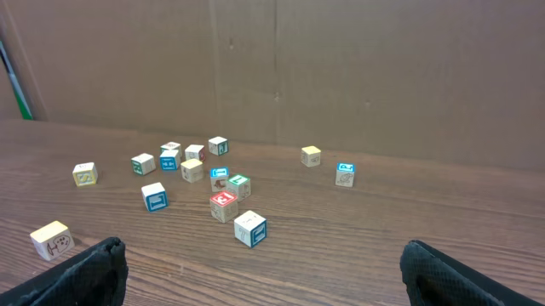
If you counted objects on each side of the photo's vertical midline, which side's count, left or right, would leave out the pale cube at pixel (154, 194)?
right
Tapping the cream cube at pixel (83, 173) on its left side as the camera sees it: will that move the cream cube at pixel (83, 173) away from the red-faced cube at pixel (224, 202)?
no
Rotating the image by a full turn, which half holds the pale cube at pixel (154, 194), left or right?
left
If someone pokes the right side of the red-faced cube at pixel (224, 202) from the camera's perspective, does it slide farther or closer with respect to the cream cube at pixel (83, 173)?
closer
